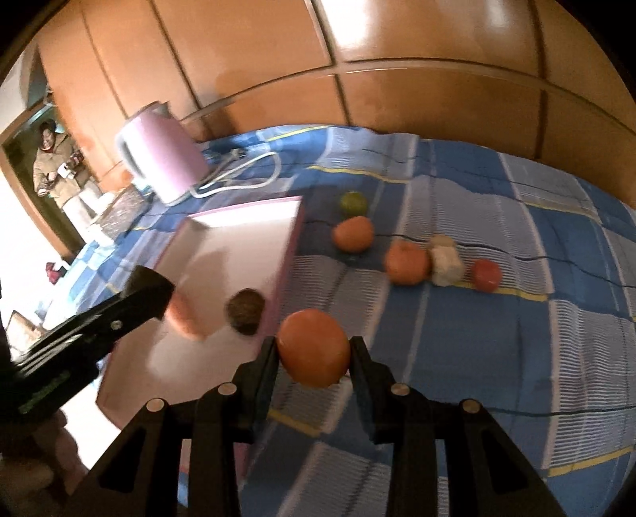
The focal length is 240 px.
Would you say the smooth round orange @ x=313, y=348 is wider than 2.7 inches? No.
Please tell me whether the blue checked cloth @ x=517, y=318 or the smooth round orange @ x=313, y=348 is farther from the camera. blue checked cloth
